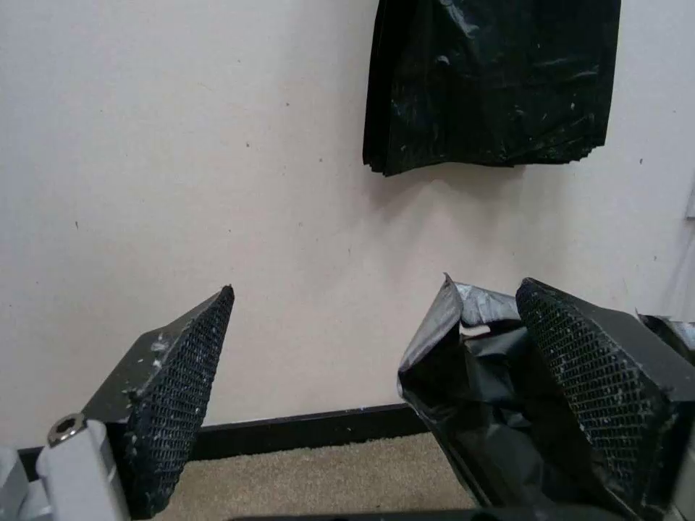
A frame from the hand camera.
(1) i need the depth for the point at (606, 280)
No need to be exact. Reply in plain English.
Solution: The point at (606, 280) lies at roughly 63 cm from the camera.
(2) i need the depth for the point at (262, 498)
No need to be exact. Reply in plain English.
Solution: The point at (262, 498) lies at roughly 59 cm from the camera.
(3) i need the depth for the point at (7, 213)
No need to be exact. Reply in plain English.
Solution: The point at (7, 213) lies at roughly 51 cm from the camera.
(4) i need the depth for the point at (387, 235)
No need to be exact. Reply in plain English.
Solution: The point at (387, 235) lies at roughly 58 cm from the camera.
